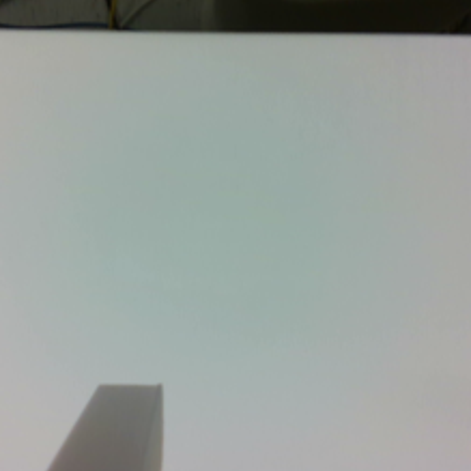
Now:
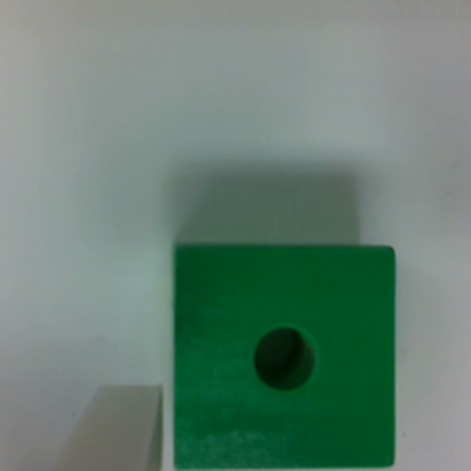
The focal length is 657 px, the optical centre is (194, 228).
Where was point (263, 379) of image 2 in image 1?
out of view
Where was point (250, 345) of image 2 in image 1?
out of view
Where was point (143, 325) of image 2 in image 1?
out of view
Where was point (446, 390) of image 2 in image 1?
out of view
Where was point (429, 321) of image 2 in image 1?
out of view
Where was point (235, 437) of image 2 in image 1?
out of view
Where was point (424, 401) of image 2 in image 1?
out of view
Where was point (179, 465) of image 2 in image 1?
out of view
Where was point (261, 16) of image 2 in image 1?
out of view
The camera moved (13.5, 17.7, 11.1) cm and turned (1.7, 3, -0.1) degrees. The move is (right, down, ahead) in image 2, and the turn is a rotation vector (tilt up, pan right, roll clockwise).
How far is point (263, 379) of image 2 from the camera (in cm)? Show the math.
Match in image 1: out of view, so can't triangulate
Depth by eye ≈ 18.0 cm
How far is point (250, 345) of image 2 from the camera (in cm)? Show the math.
Match in image 1: out of view, so can't triangulate
Depth by eye ≈ 17.7 cm
